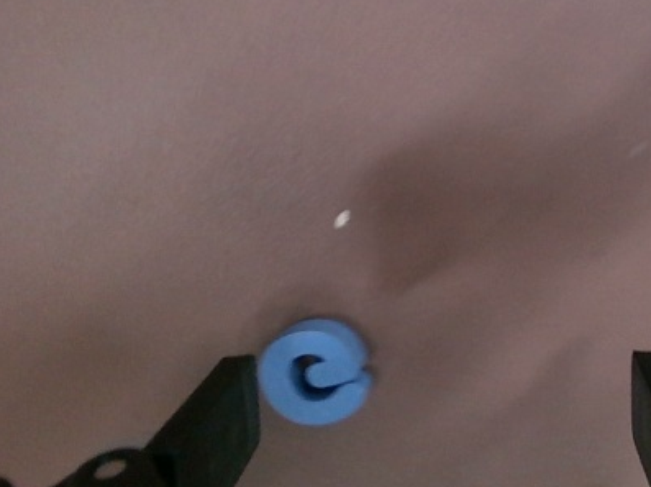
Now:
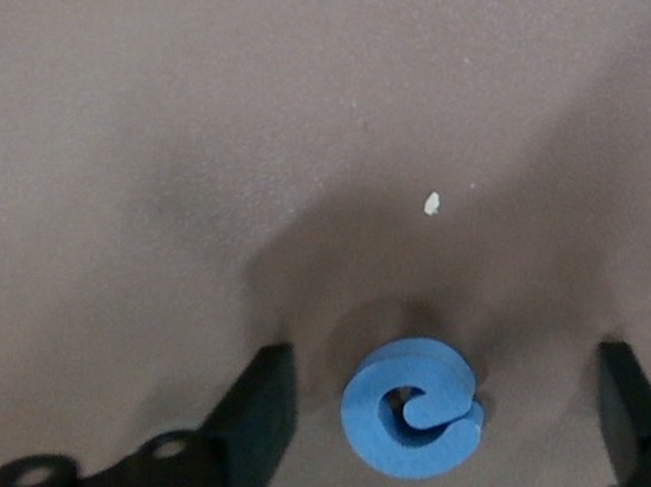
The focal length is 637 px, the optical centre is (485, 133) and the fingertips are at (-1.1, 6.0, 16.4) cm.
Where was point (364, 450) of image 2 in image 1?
[274, 400]
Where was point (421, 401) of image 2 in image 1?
[321, 367]
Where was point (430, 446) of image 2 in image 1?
[325, 401]
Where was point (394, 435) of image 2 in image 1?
[298, 391]
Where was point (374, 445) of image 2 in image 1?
[282, 397]
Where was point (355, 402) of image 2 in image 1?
[271, 363]
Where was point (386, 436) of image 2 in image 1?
[292, 391]
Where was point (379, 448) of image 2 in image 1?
[286, 399]
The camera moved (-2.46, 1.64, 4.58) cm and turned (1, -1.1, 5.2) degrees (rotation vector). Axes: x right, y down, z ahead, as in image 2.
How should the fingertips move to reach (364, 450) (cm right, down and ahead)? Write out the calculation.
Match in image 1: (274, 400)
Lens distortion: small
Without the rotation = (274, 400) rotated by (-1, 1.1, -5.2) degrees = (311, 429)
Shift in x = 311 - 364 = -53 px
Pixels from centre = 311 - 485 = -174 px
Depth = (focal length × move right - pixels from centre × move ahead) / shift = (637 × (-2.46) - (-174) × 4.58) / (-53) = (-1567.02 - (-796.92)) / (-53) = -770.1 / (-53) = 14.5 cm
Right of the camera = (x - centre x) × depth / focal length = (364 - 485) × 14.5 / 637 = -2.8 cm
Down from the camera = (y - centre y) × depth / focal length = (450 - 133) × 14.5 / 637 = 7.2 cm
Offset = (right, down, depth) - fingertips = (-2.8, 7.2, 14.5) - (-1.1, 6.0, 16.4) = (-1.7, 1.2, -1.9) cm
Between the fingers? maybe
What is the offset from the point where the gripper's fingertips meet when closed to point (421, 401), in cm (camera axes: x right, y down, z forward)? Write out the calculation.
Match in image 1: (321, 367)
Lens distortion: small
Without the rotation = (321, 367) rotated by (-1, 1.1, -5.2) degrees = (355, 392)
Shift in x = 355 - 421 = -66 px
Pixels from centre = 355 - 485 = -130 px
Depth = (focal length × move right - pixels from centre × move ahead) / shift = (637 × (-2.46) - (-130) × 4.58) / (-66) = (-1567.02 - (-595.4)) / (-66) = -971.62 / (-66) = 14.7 cm
Right of the camera = (x - centre x) × depth / focal length = (421 - 485) × 14.7 / 637 = -1.5 cm
Down from the camera = (y - centre y) × depth / focal length = (401 - 133) × 14.7 / 637 = 6.2 cm
Offset = (right, down, depth) - fingertips = (-1.5, 6.2, 14.7) - (-1.1, 6.0, 16.4) = (-0.4, 0.2, -1.7) cm
Between the fingers? yes
